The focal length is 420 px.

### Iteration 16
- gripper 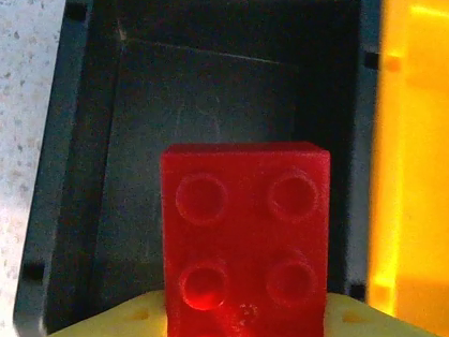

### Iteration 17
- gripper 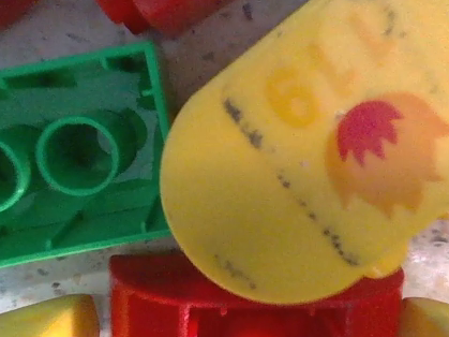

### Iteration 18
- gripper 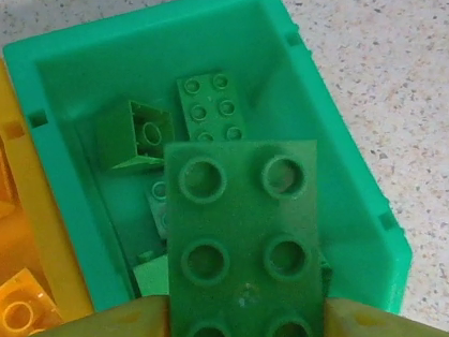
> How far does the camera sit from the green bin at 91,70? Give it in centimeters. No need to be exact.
19
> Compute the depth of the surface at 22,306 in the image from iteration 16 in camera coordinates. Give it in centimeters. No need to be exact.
14
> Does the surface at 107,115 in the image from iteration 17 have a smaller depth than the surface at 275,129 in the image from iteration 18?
Yes.
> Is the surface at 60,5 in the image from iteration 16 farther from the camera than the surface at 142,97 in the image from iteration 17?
Yes.
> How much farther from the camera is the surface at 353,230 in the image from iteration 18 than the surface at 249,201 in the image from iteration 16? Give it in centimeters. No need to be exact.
11
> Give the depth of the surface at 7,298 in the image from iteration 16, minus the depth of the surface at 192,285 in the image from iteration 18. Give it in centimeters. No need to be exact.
12
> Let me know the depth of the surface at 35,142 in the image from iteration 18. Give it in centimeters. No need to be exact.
16
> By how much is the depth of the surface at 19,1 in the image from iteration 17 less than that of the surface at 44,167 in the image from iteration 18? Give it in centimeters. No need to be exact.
8
